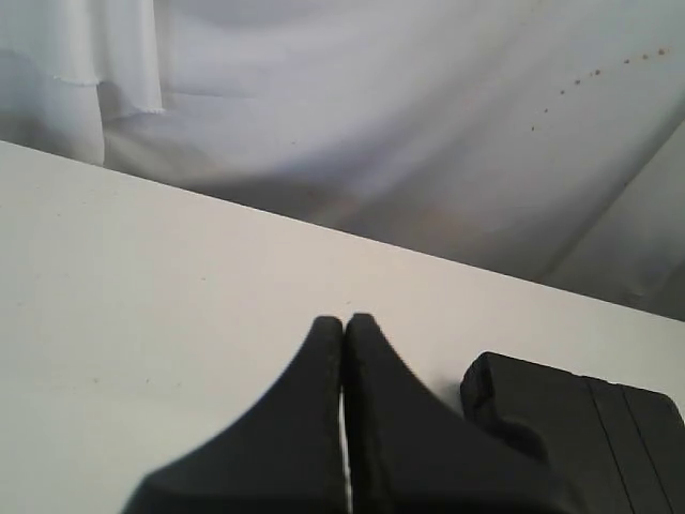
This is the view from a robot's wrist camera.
lens-to-point (62, 496) distance	39.3 cm
point (28, 276) camera distance	53.4 cm
measured depth of point (528, 454)	46.3 cm
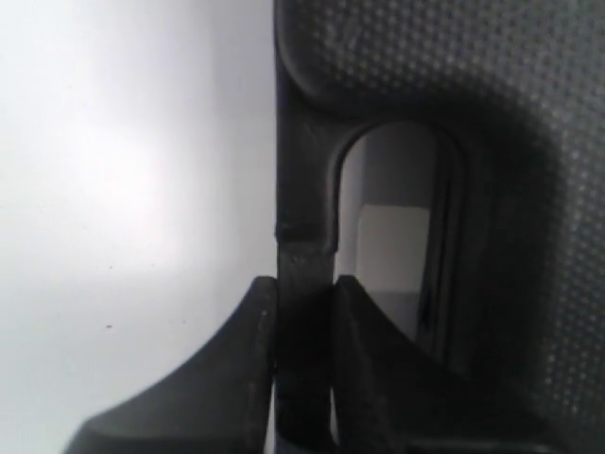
lens-to-point (89, 122) distance	13.7 cm
point (423, 197) camera distance	13.5 cm
measured depth of point (308, 96)	9.3 cm
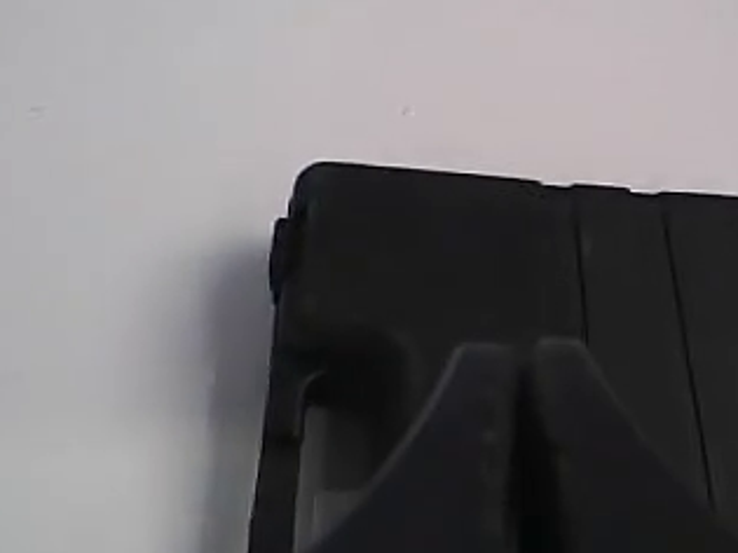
lens-to-point (406, 415) distance	40.3 cm
point (394, 418) camera distance	40.5 cm
measured depth of point (291, 404)	42.3 cm
